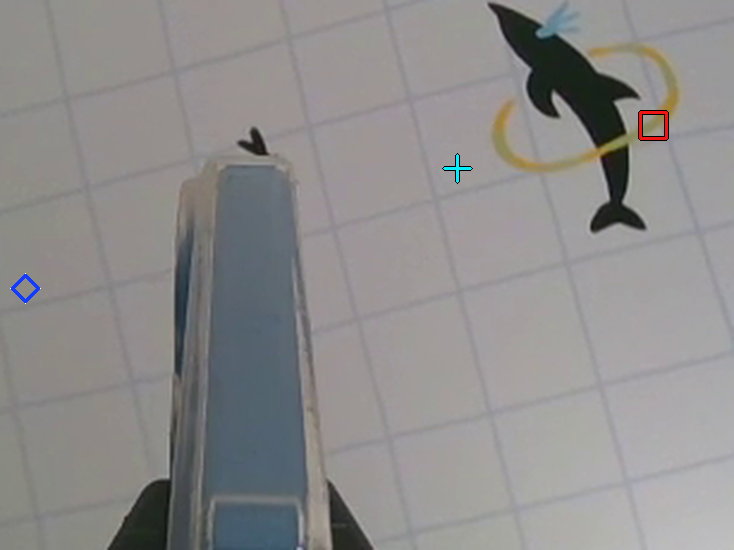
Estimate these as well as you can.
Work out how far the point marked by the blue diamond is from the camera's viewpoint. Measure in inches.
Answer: 25.8 inches
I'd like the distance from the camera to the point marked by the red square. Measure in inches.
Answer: 27.4 inches
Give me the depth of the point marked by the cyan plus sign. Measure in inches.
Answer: 26.9 inches
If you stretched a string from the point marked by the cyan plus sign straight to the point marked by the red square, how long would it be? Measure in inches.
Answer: 5.6 inches
